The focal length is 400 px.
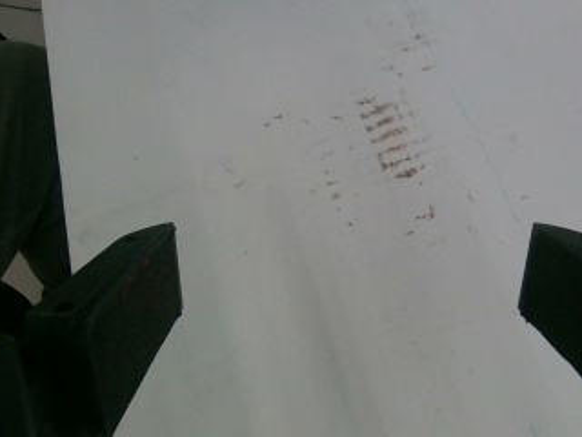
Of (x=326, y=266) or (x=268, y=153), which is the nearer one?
(x=326, y=266)

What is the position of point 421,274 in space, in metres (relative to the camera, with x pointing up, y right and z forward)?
(-0.037, 0.086, 0.258)

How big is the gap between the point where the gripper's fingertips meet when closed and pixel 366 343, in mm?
156

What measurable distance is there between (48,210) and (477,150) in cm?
45.9

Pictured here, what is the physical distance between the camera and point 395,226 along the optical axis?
0.268 meters

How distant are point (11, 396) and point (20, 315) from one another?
0.536 metres

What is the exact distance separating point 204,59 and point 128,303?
0.942 feet

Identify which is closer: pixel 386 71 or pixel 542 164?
pixel 542 164

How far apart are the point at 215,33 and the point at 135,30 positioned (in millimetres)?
67

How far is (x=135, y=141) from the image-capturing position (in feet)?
0.977

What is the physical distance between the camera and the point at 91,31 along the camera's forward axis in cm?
33.3

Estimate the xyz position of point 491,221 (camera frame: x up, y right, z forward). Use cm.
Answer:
(-0.2, 14.0, 26.7)

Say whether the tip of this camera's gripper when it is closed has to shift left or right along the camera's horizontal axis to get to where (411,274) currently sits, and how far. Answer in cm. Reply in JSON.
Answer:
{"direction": "right", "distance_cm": 6.5}

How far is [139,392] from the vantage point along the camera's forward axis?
0.798ft

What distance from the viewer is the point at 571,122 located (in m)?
0.289

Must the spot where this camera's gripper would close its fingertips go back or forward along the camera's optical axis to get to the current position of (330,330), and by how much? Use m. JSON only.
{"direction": "forward", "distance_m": 0.138}

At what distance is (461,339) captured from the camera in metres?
0.244

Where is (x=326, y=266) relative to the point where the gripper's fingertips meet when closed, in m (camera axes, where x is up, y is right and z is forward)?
(-0.026, 0.009, 0.150)

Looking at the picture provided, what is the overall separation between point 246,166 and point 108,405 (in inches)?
9.11

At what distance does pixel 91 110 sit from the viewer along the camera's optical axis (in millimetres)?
308

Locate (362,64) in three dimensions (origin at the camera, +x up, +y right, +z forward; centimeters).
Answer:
(12.2, 5.7, 31.1)

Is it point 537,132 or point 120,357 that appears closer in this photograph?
point 120,357

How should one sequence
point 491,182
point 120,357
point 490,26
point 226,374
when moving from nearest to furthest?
1. point 120,357
2. point 226,374
3. point 491,182
4. point 490,26

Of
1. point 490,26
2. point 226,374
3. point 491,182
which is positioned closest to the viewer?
point 226,374

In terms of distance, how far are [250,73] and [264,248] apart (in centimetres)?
14.2

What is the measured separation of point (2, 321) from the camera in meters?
0.477

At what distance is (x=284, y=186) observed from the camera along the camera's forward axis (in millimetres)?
281
